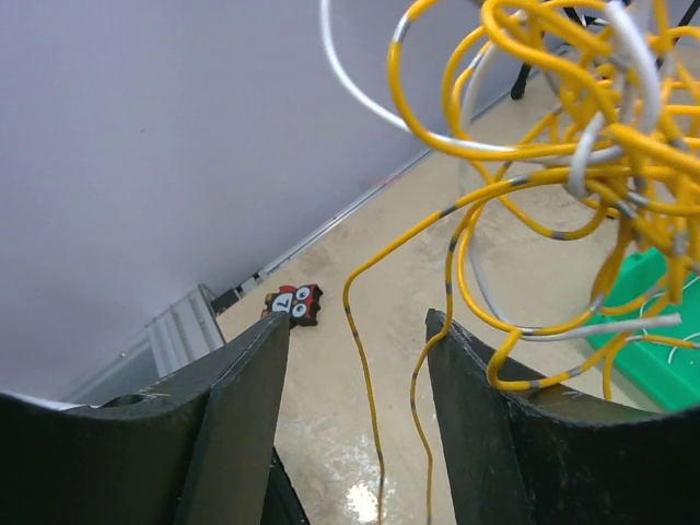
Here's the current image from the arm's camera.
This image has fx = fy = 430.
In the left-right direction, how far is the green tray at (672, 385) from the fingers, in cm? -> 22.4 cm right.
how far till the fingertips are even with the green tray
Report lengths in cm. -> 4.8 cm.
